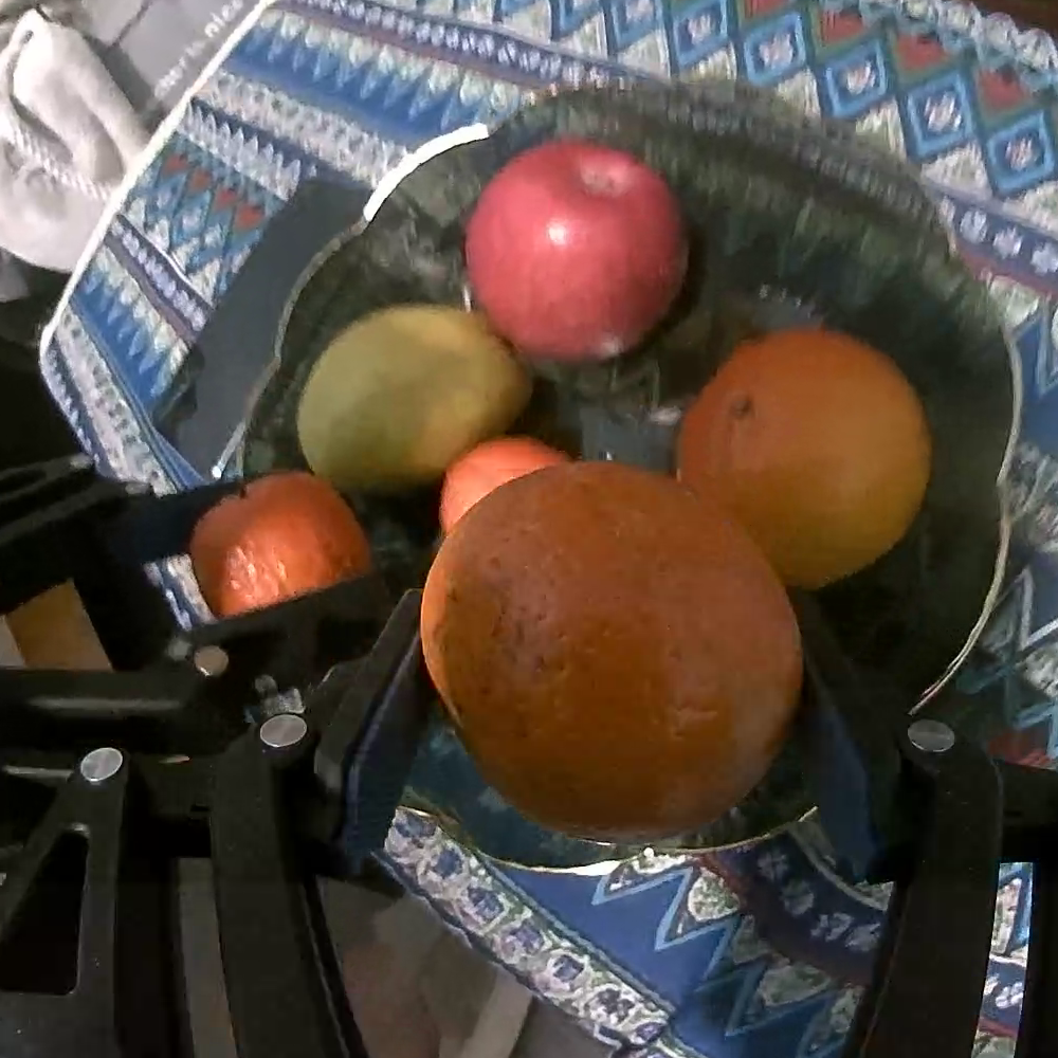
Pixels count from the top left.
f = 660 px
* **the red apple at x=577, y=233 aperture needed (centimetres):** 6.8
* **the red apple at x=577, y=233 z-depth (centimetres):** 17.8
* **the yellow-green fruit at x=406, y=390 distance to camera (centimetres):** 19.3
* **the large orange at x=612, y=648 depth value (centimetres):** 7.5
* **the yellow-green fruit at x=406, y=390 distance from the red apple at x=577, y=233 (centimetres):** 7.0
